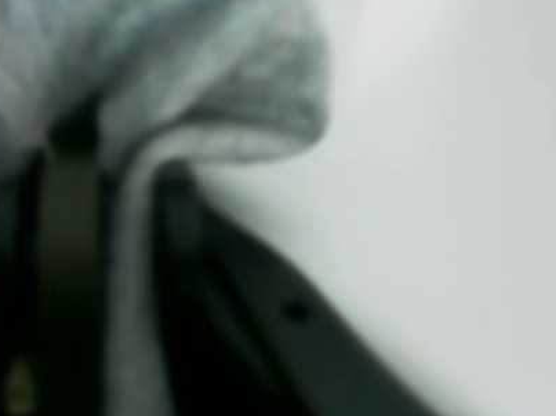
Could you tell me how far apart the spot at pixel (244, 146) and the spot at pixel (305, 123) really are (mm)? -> approx. 10 millimeters
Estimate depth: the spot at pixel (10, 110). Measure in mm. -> approx. 105 millimeters
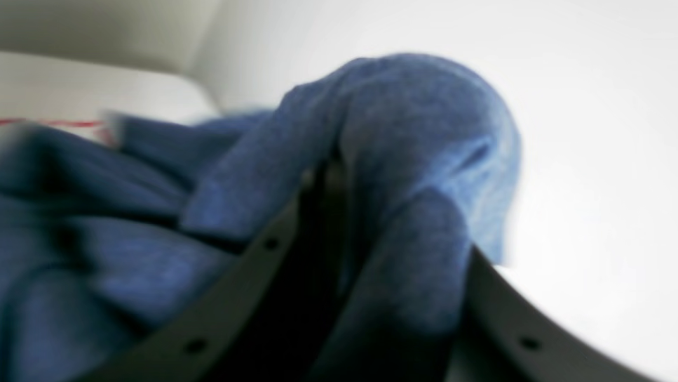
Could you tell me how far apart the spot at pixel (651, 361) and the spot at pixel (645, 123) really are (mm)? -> approx. 290 millimeters
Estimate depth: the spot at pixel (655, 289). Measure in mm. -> approx. 432 millimeters
